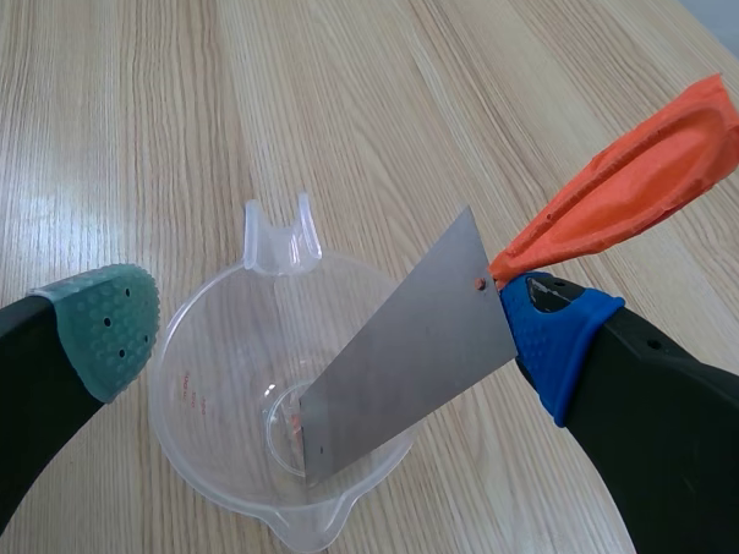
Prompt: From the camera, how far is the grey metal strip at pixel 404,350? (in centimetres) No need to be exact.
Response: ~15 centimetres

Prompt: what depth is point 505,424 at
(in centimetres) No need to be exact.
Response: ~24 centimetres

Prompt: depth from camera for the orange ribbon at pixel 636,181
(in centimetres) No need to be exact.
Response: ~9 centimetres

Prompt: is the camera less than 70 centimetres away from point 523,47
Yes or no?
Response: Yes

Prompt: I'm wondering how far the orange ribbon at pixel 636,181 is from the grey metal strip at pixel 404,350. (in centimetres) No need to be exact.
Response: ~9 centimetres

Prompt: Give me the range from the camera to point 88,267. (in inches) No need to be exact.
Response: ~11 inches

